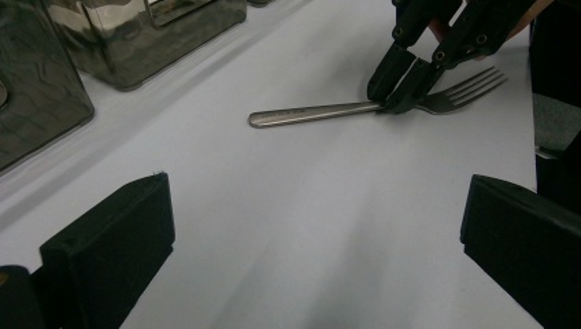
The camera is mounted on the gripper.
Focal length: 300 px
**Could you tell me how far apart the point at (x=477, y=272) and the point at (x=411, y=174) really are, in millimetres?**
~63 millimetres

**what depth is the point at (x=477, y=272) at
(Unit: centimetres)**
~15.0 centimetres

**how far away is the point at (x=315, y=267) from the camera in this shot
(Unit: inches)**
~5.6 inches

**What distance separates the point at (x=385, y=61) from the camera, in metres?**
~0.209 metres

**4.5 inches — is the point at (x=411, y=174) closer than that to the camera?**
No

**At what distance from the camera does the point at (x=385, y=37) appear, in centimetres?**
~29.6 centimetres

